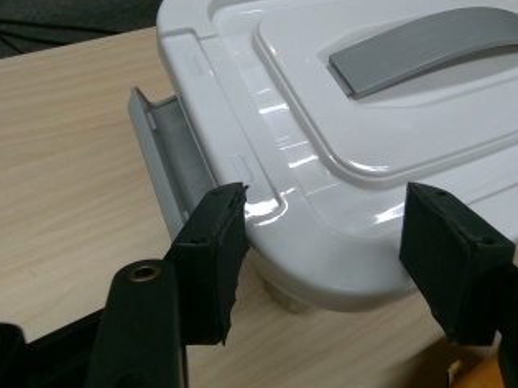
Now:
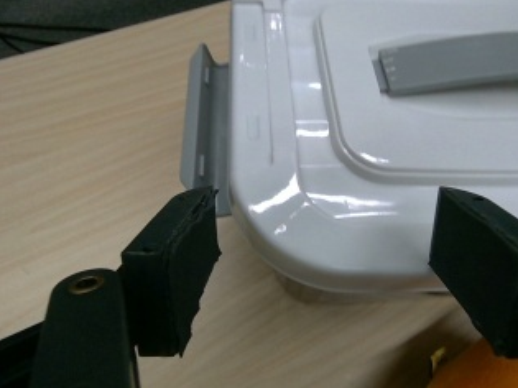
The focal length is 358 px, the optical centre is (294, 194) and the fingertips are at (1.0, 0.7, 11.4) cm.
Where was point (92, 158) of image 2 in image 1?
[102, 161]
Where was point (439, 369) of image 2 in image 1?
[456, 382]
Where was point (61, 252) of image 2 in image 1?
[70, 255]
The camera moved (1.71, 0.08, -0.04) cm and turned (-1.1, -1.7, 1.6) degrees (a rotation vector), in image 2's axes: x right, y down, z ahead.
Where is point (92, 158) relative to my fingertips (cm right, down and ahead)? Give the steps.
In image 1: (102, 161)
Lens distortion: small
Corrected for the turn = (102, 161) rotated by (1.1, 1.7, -1.6) degrees = (114, 160)
Parallax in x = 114 − 92 = 22 px
Pixels from centre = 114 − 294 = -180 px
Depth = (focal length × move right − pixels from centre × move ahead) / parallax = (358 × 1.71 − (-180) × (-0.04)) / 22 = (612.18 − 7.2) / 22 = 604.98 / 22 = 27.5 cm
Right of the camera = (x − centre x) × depth / focal length = (92 − 294) × 27.5 / 358 = -15.5 cm
Down from the camera = (y − centre y) × depth / focal length = (158 − 194) × 27.5 / 358 = -2.8 cm
Offset = (right, down, depth) − fingertips = (-15.5, -2.8, 27.5) − (1.0, 0.7, 11.4) = (-16.5, -3.5, 16.1) cm
Would closing now pinch that exact spot? no
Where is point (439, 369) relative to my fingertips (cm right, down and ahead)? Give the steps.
In image 1: (456, 382)
Lens distortion: small
Corrected for the turn = (456, 382) rotated by (1.1, 1.7, -1.6) degrees = (472, 371)
Parallax in x = 472 − 439 = 33 px
Pixels from centre = 472 − 294 = 178 px
Depth = (focal length × move right − pixels from centre × move ahead) / parallax = (358 × 1.71 − 178 × (-0.04)) / 33 = (612.18 − (-7.12)) / 33 = 619.3 / 33 = 18.8 cm
Right of the camera = (x − centre x) × depth / focal length = (439 − 294) × 18.8 / 358 = 7.6 cm
Down from the camera = (y − centre y) × depth / focal length = (369 − 194) × 18.8 / 358 = 9.2 cm
Offset = (right, down, depth) − fingertips = (7.6, 9.2, 18.8) − (1.0, 0.7, 11.4) = (6.6, 8.5, 7.4) cm
Would closing now pinch that exact spot? no
